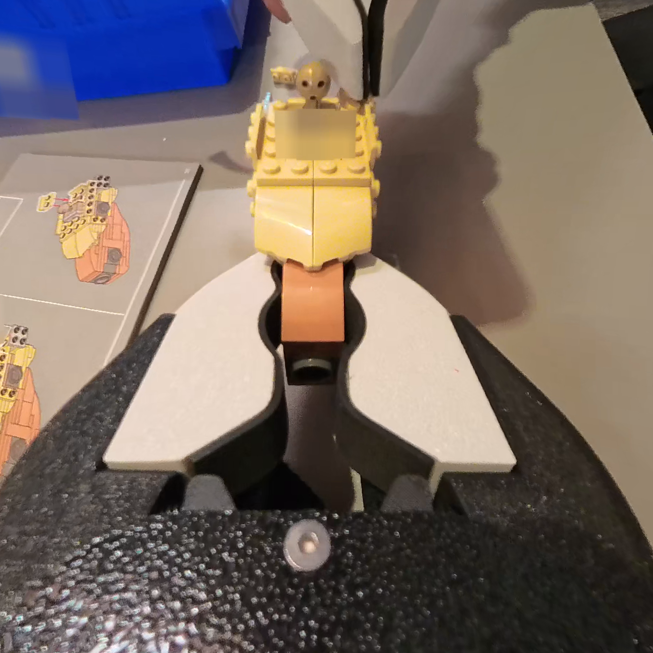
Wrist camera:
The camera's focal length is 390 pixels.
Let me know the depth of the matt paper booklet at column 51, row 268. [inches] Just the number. 7.7
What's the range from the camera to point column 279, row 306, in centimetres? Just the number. 10.2
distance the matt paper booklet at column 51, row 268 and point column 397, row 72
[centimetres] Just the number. 19.3
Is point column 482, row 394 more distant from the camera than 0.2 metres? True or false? false
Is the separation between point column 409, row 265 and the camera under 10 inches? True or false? true
